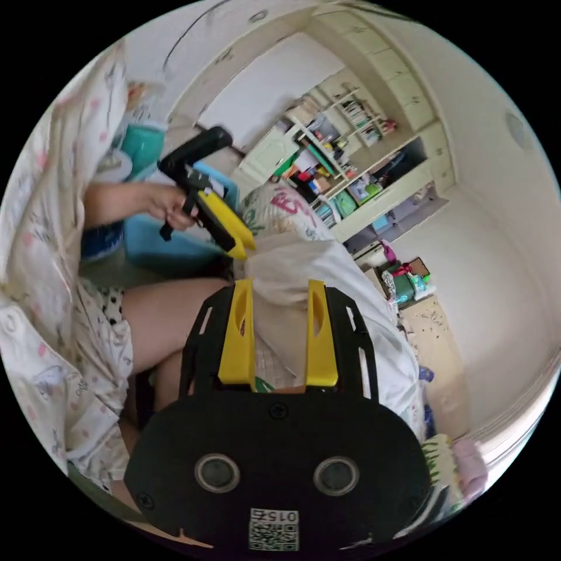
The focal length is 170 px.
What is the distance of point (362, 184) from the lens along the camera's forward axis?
12.048 ft

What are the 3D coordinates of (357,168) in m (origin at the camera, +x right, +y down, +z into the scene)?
(2.118, -3.106, 3.457)

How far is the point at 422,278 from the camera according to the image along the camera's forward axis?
318.1cm

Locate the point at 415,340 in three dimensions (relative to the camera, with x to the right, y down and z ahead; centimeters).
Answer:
(313.0, 125.6, 285.4)

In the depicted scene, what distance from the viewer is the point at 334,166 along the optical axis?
359.8 cm

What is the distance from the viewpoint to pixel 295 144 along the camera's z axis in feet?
9.961

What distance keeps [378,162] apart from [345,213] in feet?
5.810

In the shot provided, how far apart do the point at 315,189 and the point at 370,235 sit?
2.590m

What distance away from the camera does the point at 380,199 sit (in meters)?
3.844

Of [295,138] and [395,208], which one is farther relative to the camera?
[395,208]

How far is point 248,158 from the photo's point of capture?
3.257 metres

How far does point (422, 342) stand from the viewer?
2841 mm

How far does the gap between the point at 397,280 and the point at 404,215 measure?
2.718 m

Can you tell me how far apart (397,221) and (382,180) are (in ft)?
5.137

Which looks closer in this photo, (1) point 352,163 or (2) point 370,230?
(1) point 352,163

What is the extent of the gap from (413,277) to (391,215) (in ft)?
7.936

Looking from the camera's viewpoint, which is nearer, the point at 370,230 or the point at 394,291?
the point at 394,291

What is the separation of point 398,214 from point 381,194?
1218 millimetres

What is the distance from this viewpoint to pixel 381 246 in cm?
383.7

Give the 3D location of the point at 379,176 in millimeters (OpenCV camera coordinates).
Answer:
(2824, -2994, 3494)

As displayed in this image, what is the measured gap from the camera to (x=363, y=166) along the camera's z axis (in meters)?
3.326
